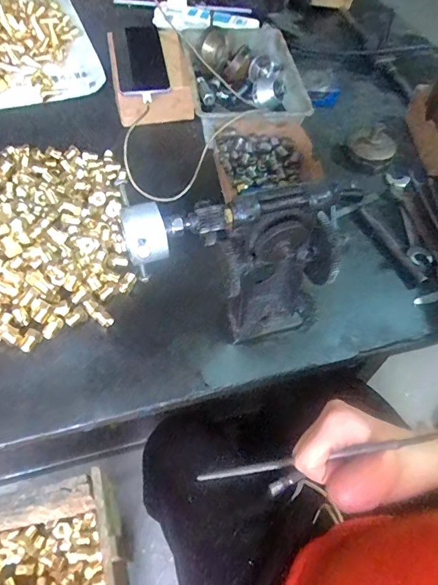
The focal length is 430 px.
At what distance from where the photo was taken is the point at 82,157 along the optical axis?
632 mm

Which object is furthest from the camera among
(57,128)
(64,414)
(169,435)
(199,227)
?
(57,128)

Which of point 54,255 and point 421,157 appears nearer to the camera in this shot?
point 54,255

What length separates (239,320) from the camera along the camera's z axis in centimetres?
48.8

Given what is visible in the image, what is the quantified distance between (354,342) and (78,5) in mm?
895

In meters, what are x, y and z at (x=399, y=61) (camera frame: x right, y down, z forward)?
(0.370, -0.472, 0.886)

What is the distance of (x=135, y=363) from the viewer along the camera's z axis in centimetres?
46.8

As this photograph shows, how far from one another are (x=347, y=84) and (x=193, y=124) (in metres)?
0.362

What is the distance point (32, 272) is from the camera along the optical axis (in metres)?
0.490

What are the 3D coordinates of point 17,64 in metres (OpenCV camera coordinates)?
(-0.344, -0.389, 0.742)

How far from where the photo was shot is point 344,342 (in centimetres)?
50.1

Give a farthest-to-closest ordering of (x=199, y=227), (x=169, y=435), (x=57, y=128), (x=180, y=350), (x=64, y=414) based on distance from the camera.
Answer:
1. (x=57, y=128)
2. (x=169, y=435)
3. (x=180, y=350)
4. (x=64, y=414)
5. (x=199, y=227)

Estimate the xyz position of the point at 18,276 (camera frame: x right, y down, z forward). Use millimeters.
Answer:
(-227, -18, 488)

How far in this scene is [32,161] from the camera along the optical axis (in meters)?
0.615

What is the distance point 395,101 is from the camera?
79.6cm

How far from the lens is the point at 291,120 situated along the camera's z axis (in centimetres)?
62.5

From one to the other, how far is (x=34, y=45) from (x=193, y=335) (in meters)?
0.642

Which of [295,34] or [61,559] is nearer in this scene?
[61,559]

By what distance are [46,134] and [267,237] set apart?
19.41 inches

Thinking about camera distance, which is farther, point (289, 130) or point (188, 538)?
point (289, 130)

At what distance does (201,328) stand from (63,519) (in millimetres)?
285

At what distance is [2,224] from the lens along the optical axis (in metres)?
0.498

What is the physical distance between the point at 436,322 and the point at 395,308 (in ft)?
0.176
